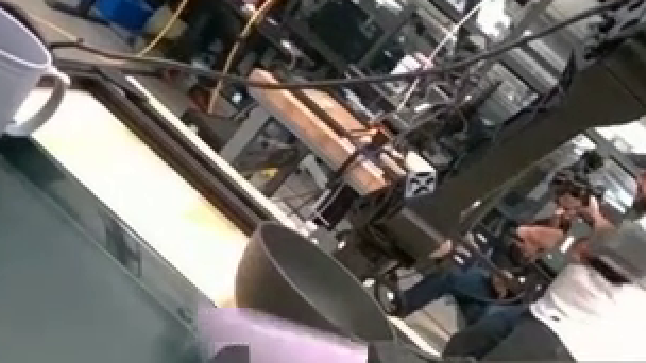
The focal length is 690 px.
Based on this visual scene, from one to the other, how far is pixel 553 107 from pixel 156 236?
1.201 ft

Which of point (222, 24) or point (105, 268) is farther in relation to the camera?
point (222, 24)

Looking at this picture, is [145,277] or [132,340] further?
[145,277]

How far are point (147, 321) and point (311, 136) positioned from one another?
1.873 m

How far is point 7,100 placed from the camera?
0.434 metres

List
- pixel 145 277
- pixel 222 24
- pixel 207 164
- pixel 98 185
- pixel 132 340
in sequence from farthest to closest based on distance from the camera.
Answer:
pixel 222 24 > pixel 207 164 > pixel 98 185 > pixel 145 277 > pixel 132 340

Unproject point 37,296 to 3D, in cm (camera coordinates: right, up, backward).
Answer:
(-17.0, -6.7, -38.8)

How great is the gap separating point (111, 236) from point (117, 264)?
2.4 centimetres

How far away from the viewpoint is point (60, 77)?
484 millimetres

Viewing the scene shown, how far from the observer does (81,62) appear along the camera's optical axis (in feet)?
2.598

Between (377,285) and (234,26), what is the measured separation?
12.704ft

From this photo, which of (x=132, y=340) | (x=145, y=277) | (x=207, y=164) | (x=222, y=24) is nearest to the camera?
(x=132, y=340)

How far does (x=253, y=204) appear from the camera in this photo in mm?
828

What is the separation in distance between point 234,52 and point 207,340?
13.270 feet

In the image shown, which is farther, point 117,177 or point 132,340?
point 117,177

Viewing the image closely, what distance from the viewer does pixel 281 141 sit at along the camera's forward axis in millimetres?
2376

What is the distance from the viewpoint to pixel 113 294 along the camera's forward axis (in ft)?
1.478

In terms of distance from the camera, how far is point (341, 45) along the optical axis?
14.126 feet

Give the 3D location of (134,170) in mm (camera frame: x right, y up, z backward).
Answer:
(-191, 10, -683)

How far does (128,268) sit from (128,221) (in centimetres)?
9.0

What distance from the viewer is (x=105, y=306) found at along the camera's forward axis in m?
0.430

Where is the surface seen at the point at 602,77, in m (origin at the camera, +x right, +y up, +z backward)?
(0.228, 0.084, -0.605)

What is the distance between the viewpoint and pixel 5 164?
19.17 inches
